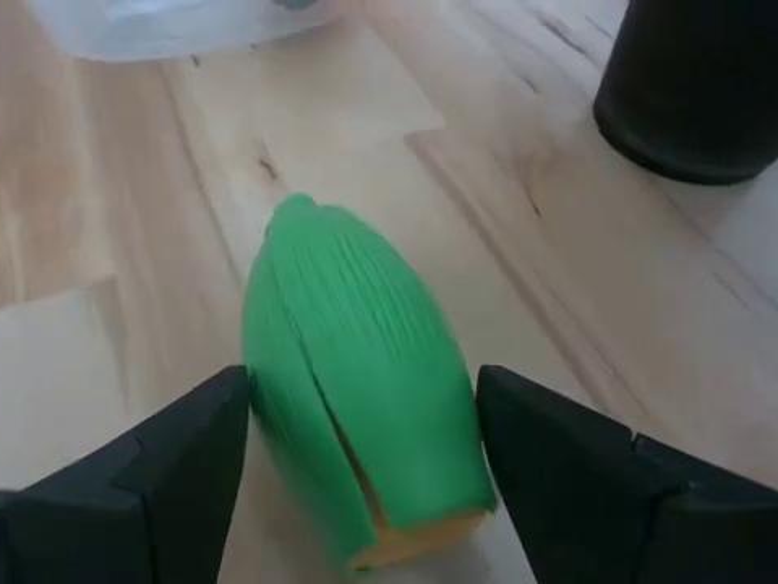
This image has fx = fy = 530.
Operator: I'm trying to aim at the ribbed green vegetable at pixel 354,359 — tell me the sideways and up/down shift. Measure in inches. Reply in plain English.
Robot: Slide 0.1 inches to the left and 0.4 inches up.
